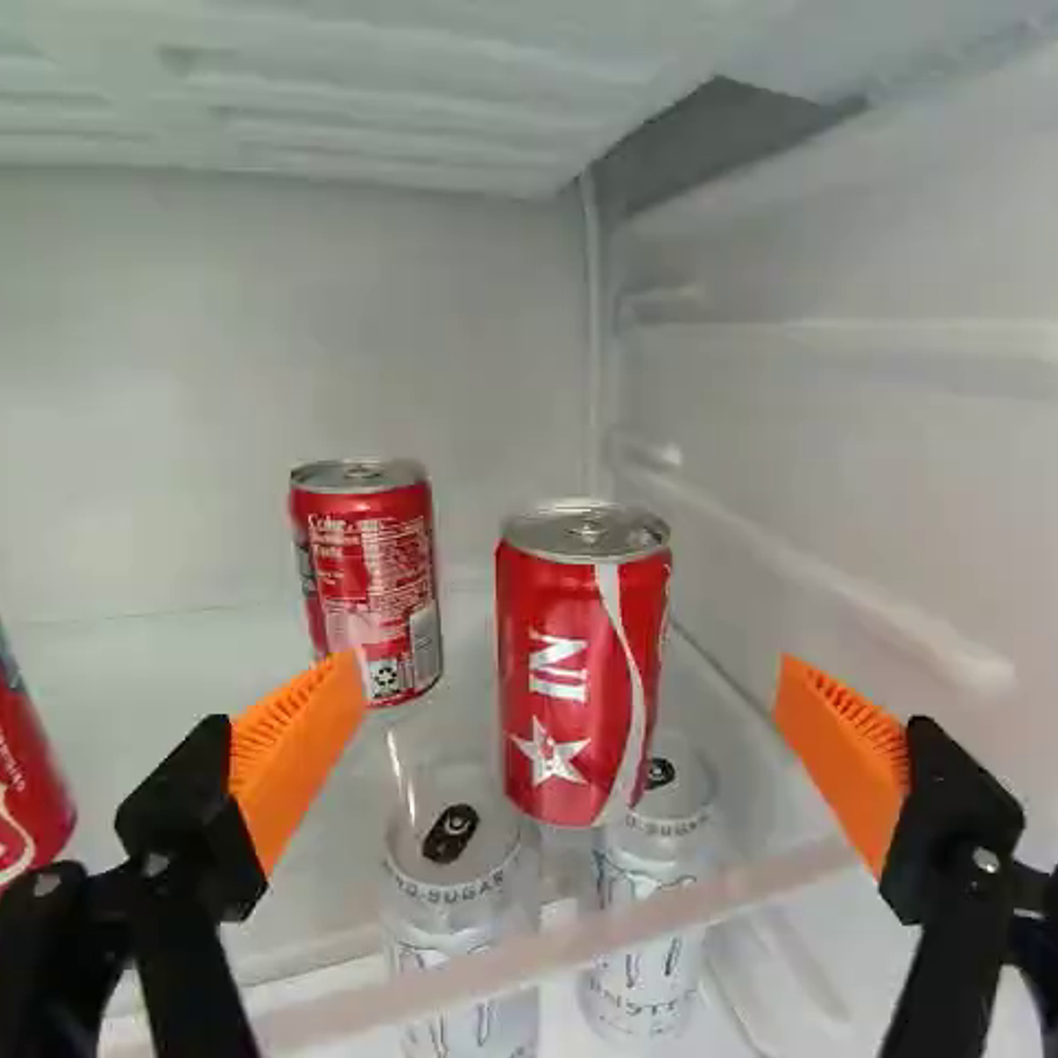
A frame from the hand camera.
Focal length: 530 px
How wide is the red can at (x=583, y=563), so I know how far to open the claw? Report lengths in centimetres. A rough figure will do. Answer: Approximately 5 cm
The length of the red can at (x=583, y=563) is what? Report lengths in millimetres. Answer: Approximately 112 mm
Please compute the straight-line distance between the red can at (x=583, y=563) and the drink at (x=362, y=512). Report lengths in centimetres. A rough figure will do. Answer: Approximately 10 cm
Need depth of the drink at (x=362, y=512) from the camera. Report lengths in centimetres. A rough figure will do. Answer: Approximately 20 cm
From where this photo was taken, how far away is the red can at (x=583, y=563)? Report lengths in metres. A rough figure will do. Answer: Approximately 0.15 m
